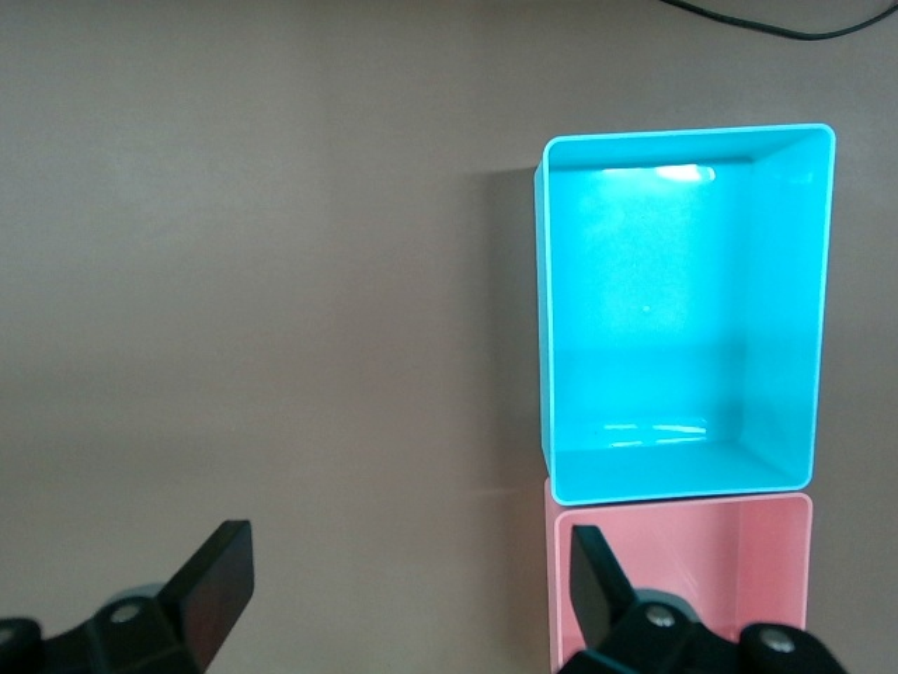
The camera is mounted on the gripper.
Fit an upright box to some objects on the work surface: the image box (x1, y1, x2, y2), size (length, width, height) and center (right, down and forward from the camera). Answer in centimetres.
- blue plastic bin: [535, 124, 835, 505]; [32.1, 24.6, 9.6]; [20.0, -1.8, 50.9] cm

